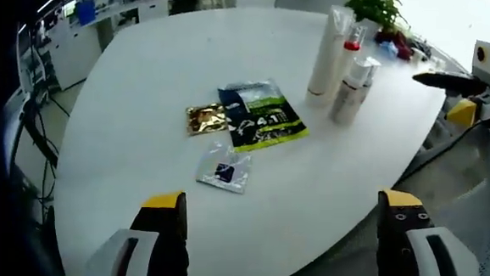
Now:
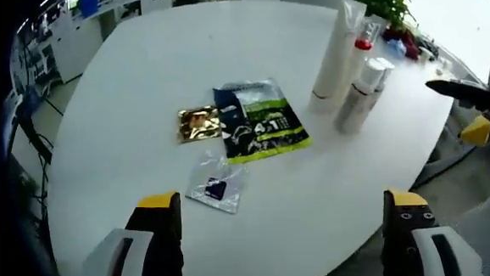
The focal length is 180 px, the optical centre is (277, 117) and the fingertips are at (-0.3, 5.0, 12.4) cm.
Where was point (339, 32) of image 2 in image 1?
[329, 36]
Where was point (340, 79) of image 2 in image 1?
[331, 76]
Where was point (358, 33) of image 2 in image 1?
[346, 36]
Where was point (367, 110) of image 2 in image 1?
[358, 103]
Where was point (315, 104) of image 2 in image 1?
[311, 100]
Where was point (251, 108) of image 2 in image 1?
[253, 105]
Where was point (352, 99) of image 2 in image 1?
[343, 94]
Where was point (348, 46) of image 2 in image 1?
[337, 47]
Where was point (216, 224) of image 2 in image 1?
[225, 204]
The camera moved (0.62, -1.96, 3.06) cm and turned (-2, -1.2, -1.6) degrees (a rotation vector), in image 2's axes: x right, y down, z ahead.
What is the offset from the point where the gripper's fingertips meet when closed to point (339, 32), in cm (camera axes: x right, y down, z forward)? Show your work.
Match in image 1: (329, 36)
Lens distortion: too large to triangulate
Depth by eye ≈ 20.1 cm
Right of the camera ≈ 8.0 cm
Down from the camera ≈ -10.8 cm
From the fingertips = (right, down, depth) − fingertips = (8.0, -10.8, 20.1) − (-0.3, 5.0, 12.4) = (8.3, -15.8, 7.7) cm
Is that point where the fingertips would close? no
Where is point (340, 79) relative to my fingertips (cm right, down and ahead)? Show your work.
Match in image 1: (331, 76)
Lens distortion: small
Without the rotation = (331, 76) rotated by (2, 1.2, 1.6) degrees = (337, 71)
Shift in y = 71 − 79 = -8 px, too small to triangulate
Depth by eye ≈ 26.3 cm
Right of the camera ≈ 9.8 cm
Down from the camera ≈ -5.9 cm
From the fingertips = (right, down, depth) − fingertips = (9.8, -5.9, 26.3) − (-0.3, 5.0, 12.4) = (10.1, -10.9, 13.9) cm
Is that point where the fingertips would close? no
